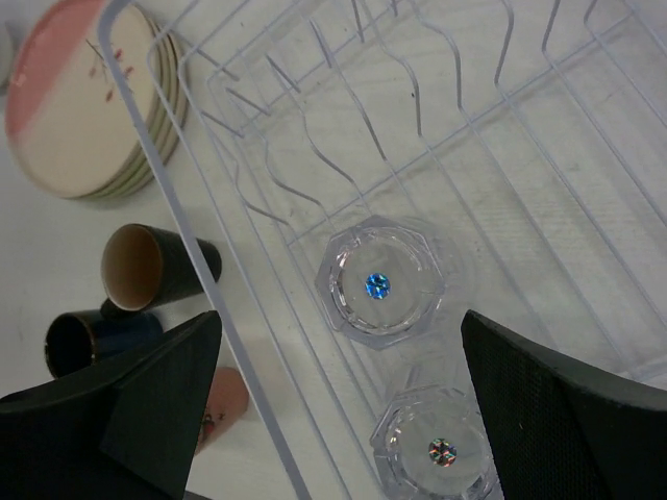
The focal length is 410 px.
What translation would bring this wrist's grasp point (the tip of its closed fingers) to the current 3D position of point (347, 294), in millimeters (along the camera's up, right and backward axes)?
(-1, 4, -59)

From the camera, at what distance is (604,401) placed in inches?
2.61

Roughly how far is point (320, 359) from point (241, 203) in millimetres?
153

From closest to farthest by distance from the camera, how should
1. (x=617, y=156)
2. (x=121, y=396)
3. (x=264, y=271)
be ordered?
1. (x=121, y=396)
2. (x=617, y=156)
3. (x=264, y=271)

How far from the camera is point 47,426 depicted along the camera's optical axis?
2.51 inches

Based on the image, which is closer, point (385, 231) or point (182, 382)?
point (182, 382)

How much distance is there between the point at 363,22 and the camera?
328mm

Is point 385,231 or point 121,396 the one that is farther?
point 385,231

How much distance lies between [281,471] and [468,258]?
23.7 cm

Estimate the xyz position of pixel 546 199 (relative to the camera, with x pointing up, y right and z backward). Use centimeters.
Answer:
(3.8, 13.7, -27.3)

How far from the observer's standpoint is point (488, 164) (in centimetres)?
28.8

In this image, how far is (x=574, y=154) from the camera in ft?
0.876

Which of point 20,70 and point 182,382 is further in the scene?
point 20,70

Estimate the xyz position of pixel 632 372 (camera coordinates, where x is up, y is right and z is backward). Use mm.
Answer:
(-72, 180, -252)

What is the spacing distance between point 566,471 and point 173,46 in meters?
0.440

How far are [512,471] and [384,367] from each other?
0.214 metres

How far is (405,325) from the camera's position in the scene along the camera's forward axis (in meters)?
0.200

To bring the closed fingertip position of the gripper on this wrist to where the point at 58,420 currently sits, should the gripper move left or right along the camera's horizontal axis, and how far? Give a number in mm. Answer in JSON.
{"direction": "left", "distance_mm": 45}

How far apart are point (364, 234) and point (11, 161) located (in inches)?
21.09

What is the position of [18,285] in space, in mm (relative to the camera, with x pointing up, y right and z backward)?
(-36, -399, -499)

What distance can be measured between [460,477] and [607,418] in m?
0.146

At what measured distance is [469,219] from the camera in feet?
0.962

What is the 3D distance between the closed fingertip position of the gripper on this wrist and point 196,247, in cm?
13.7

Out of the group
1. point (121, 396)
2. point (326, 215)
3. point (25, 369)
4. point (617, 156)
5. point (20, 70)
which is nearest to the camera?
point (121, 396)

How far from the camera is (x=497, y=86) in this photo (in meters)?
0.284

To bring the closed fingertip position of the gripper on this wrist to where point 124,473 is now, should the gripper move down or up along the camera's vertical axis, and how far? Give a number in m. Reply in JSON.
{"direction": "down", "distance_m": 0.028}

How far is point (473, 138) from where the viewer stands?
293mm
